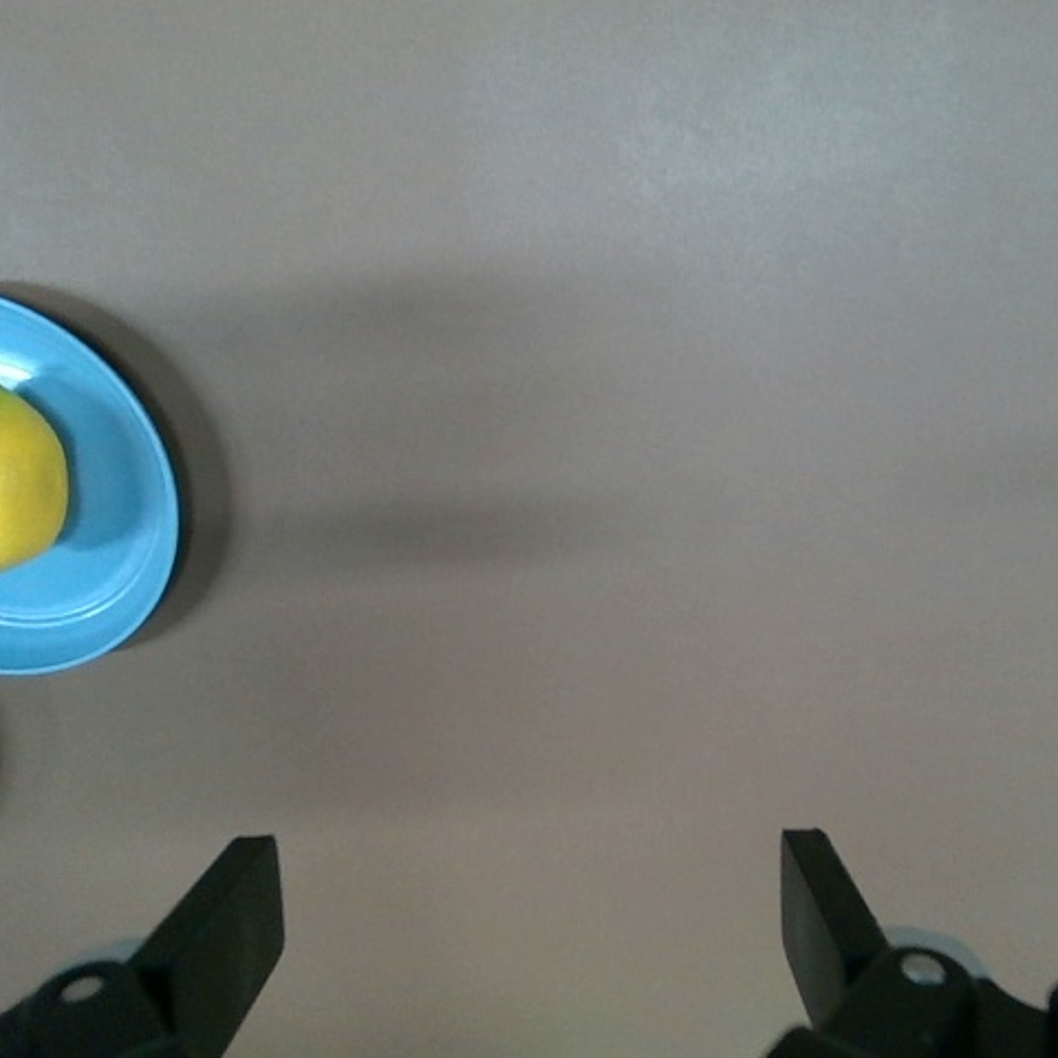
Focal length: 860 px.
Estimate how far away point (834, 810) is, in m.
0.51
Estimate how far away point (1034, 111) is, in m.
0.38
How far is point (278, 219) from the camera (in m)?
0.39
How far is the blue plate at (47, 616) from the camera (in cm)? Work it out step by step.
Actual span ≈ 18.7 cm
Edge pixels: (28, 311), (28, 673)
Span in the image = 673 − 311 = 362 px
Distance from the camera = focal length × actual span / span in the image = 860 × 18.7 / 362 = 44.4 cm
